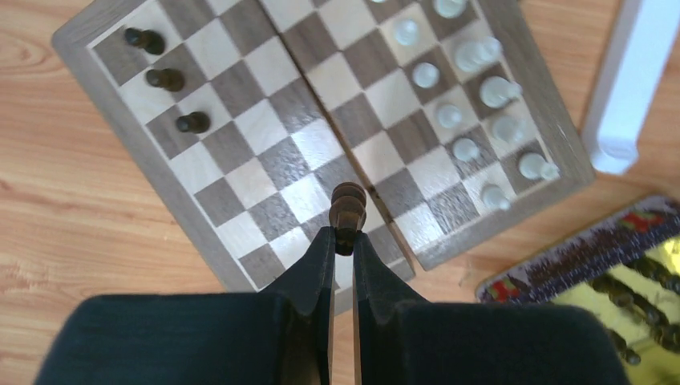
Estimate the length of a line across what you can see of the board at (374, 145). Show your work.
Physical size ≈ 33.4 cm
Edges: (125, 145), (580, 145)
Size in the image = 580 - 125 = 455 px
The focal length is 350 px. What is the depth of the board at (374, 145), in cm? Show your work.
Depth = focal length · physical size / size in the image = 350 · 33.4 / 455 = 25.7 cm
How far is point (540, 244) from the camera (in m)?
0.290
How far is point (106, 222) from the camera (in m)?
0.302
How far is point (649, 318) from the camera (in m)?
0.275
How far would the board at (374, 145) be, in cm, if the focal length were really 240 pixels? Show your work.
Depth = focal length · physical size / size in the image = 240 · 33.4 / 455 = 17.6 cm
